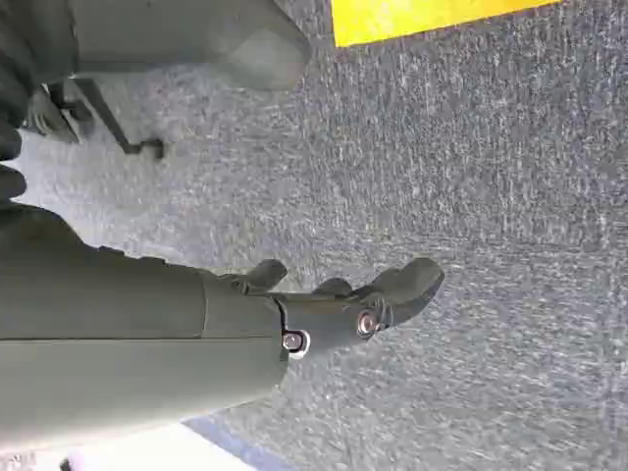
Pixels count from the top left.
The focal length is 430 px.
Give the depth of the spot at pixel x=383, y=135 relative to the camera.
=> About 28.6 inches from the camera.
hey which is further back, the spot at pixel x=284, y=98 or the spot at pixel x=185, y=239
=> It's the spot at pixel x=185, y=239.
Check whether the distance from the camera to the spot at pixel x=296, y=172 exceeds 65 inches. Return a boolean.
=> false
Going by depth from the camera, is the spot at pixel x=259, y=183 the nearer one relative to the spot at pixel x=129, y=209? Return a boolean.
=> true
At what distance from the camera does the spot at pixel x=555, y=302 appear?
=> Somewhere near 24.7 inches.
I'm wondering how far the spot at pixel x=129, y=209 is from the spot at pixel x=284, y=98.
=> That's roughly 31.3 inches.
